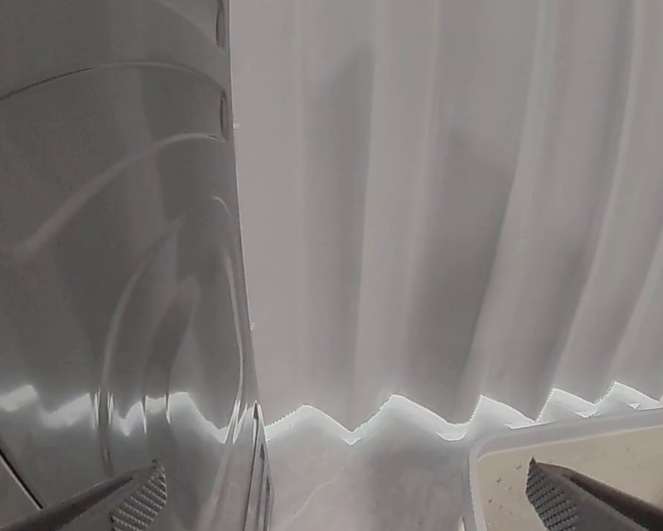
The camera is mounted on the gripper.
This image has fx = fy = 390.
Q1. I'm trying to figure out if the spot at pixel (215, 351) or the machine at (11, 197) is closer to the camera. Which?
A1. The machine at (11, 197)

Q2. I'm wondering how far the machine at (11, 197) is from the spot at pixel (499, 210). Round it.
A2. 61 centimeters

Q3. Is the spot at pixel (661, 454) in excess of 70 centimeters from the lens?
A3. Nope

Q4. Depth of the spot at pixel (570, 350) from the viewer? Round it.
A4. 68 centimeters

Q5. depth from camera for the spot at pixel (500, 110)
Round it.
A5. 53 centimeters

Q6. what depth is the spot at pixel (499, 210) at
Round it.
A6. 58 centimeters

